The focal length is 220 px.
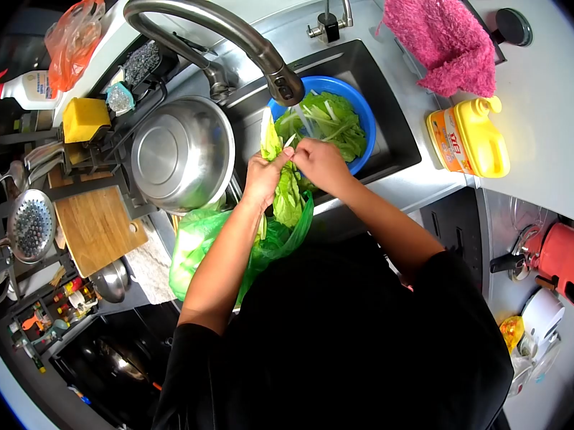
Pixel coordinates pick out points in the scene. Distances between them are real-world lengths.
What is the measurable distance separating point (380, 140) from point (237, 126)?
47.8 cm

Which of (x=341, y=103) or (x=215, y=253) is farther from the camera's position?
(x=341, y=103)

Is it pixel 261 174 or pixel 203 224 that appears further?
pixel 203 224

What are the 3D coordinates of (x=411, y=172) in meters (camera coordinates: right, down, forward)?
(0.307, -0.107, 0.475)

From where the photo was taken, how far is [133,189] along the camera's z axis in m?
0.566

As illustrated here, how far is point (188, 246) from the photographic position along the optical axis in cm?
49.4

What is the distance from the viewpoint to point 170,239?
2.053 ft

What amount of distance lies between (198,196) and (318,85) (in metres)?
0.466

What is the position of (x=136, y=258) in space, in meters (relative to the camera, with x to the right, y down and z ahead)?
(-0.552, 0.159, 0.662)

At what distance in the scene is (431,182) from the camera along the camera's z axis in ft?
1.527

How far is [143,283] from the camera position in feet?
2.268

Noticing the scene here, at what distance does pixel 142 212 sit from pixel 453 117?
2.574 ft

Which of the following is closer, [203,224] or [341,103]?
[203,224]

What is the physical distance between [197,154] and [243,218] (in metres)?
0.201

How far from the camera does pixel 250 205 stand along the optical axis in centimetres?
38.6

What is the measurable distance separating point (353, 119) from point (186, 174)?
18.98 inches

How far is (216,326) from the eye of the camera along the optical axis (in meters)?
0.305

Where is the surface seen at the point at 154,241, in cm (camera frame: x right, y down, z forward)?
(-43.5, 8.5, 62.8)

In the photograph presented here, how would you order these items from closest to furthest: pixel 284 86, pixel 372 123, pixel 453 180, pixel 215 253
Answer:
pixel 284 86 → pixel 215 253 → pixel 453 180 → pixel 372 123

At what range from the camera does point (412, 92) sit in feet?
1.403

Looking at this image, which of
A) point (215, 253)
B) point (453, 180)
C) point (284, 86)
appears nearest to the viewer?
point (284, 86)

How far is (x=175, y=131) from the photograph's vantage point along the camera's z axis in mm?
428

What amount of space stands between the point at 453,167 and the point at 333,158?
1.223ft
